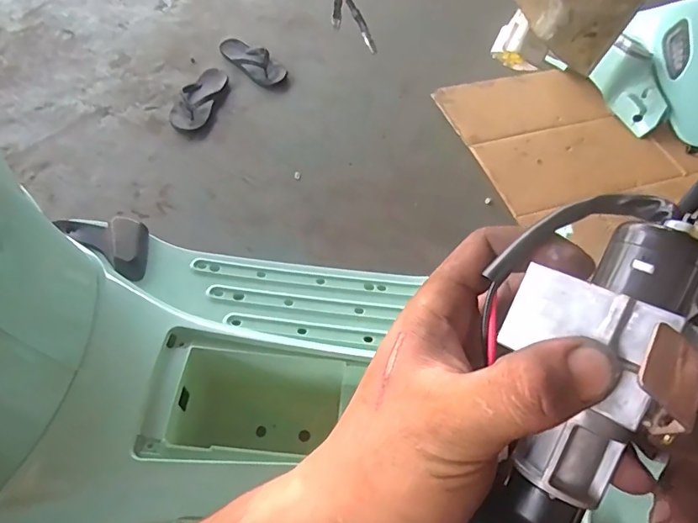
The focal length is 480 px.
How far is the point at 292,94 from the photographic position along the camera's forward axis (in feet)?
4.457

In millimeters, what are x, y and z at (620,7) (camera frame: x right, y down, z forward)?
(126, -118, 225)

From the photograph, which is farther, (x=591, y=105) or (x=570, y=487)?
(x=591, y=105)

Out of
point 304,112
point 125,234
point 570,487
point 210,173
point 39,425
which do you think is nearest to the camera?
point 570,487

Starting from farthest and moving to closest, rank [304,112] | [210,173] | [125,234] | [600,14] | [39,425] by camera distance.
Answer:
[304,112], [210,173], [125,234], [39,425], [600,14]

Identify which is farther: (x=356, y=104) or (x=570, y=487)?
(x=356, y=104)

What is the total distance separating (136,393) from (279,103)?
1.043 meters

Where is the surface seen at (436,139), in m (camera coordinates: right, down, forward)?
(0.225, -0.315, 1.253)

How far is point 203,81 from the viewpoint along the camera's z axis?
4.445 ft

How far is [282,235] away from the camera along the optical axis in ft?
3.561

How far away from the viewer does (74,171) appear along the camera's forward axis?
3.867 ft

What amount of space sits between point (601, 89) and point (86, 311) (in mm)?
1323

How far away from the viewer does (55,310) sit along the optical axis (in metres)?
0.409

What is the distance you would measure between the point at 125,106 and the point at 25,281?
43.69 inches

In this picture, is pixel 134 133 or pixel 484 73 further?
pixel 484 73

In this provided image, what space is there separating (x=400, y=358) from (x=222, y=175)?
1.076 meters

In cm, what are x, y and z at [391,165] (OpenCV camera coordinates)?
(10.6, -24.1, 121.0)

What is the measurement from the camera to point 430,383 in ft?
0.526

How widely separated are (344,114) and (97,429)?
3.440 feet

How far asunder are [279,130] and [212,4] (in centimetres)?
74.8

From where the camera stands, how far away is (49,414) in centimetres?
40.7

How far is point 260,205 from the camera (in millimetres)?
1130

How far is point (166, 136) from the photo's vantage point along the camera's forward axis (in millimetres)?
1233
